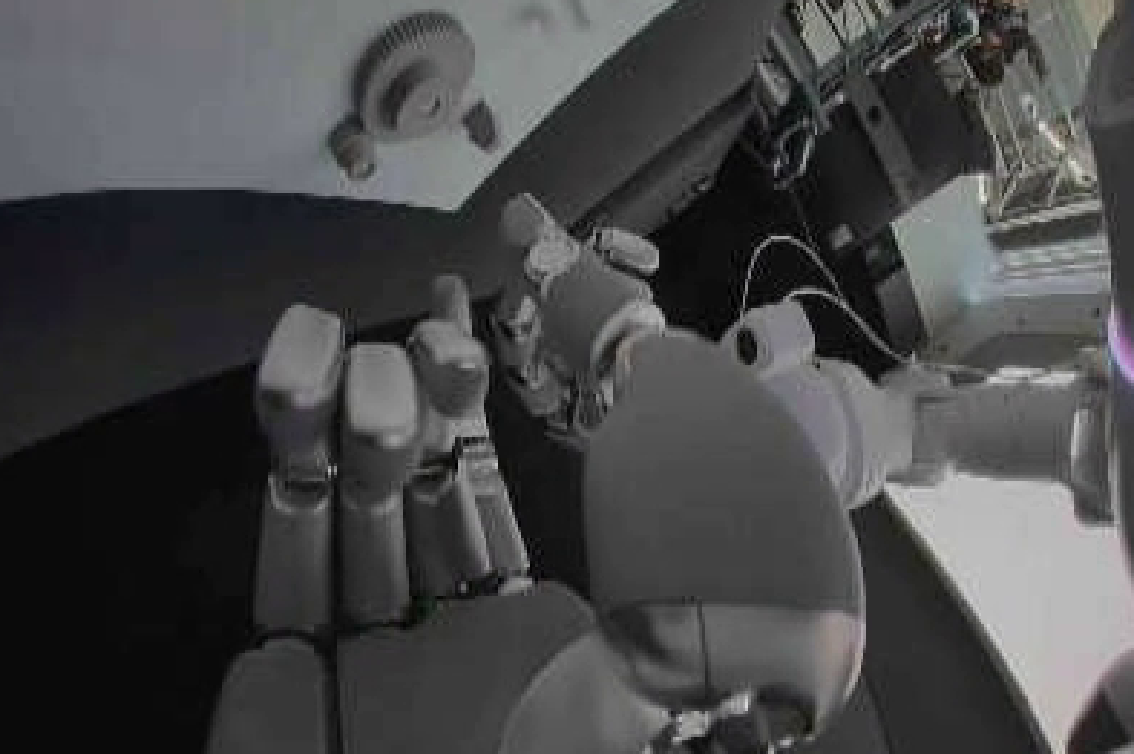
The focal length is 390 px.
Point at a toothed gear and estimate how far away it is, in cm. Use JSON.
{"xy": [413, 84], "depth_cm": 14.6}
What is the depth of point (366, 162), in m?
0.16
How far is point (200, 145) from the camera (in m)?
0.11
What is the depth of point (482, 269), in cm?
58.1
